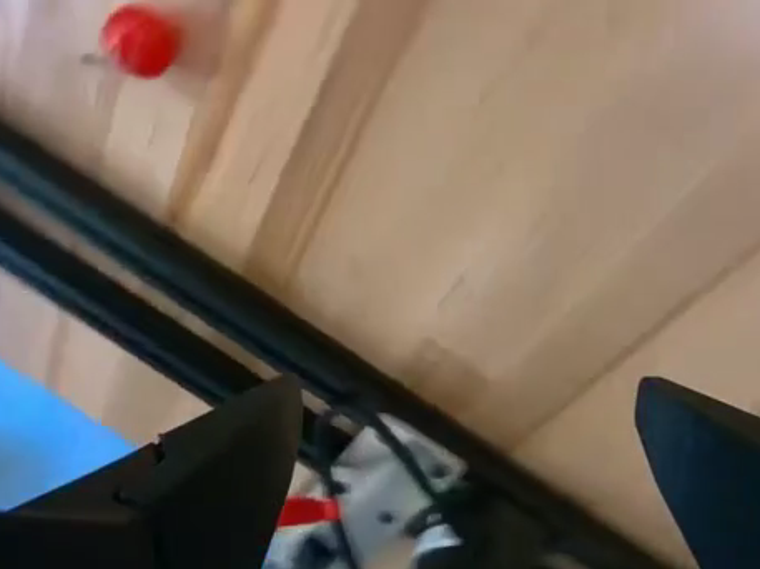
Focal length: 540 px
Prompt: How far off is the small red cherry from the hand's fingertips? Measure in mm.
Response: Roughly 193mm

